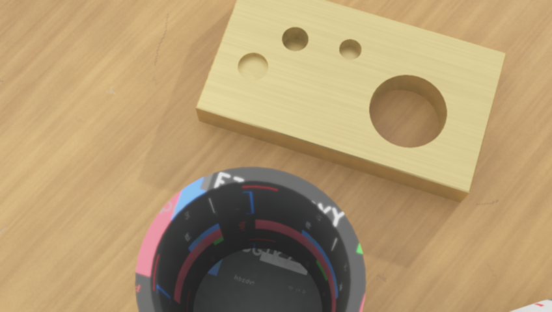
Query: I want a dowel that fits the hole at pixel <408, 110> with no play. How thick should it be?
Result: 30mm
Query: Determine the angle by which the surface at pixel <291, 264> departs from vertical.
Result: 90 degrees
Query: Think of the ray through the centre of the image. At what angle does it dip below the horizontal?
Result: 73 degrees
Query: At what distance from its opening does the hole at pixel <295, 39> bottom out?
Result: 10mm
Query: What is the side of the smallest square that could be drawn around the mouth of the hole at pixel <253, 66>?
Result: 12mm
